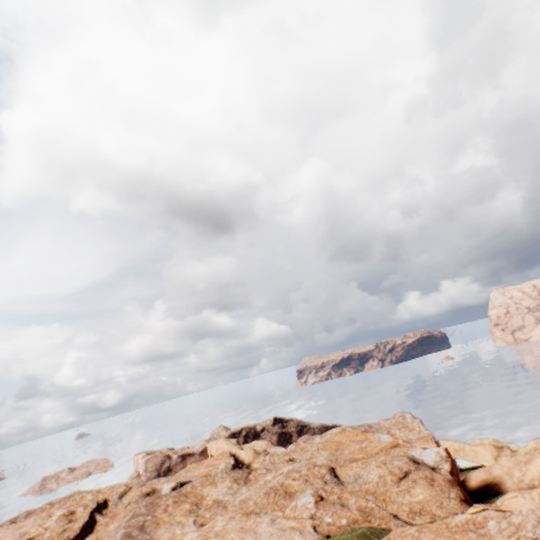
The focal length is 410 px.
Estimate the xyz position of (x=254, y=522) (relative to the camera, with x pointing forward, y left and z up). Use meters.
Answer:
(37.29, 1.31, -24.40)

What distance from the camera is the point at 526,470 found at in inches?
1618

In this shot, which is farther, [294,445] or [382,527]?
[294,445]

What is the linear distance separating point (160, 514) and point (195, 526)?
6735 mm

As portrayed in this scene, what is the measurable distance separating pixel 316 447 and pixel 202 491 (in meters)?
16.9

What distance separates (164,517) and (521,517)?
40.2 meters

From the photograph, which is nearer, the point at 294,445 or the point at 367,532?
the point at 367,532

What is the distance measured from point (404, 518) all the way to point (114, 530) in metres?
33.4

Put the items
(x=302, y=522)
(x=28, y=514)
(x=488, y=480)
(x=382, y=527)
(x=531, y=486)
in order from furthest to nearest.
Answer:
1. (x=28, y=514)
2. (x=488, y=480)
3. (x=531, y=486)
4. (x=302, y=522)
5. (x=382, y=527)

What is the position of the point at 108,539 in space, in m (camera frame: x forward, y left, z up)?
(45.50, 18.07, -31.07)

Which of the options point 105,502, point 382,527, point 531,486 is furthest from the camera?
point 105,502

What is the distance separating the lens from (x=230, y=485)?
54.2m

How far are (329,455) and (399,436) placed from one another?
25358mm

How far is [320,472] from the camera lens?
44.3 meters

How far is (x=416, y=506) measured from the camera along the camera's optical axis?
35.5m

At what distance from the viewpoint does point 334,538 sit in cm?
3191

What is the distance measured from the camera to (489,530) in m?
21.9

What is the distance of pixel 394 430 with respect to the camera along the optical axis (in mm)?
73913

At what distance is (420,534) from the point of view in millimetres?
24131

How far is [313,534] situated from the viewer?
1288 inches

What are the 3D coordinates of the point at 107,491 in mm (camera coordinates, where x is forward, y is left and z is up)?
(67705, 26845, -37926)

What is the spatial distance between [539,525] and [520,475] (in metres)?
27.1

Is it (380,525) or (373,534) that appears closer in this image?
(373,534)
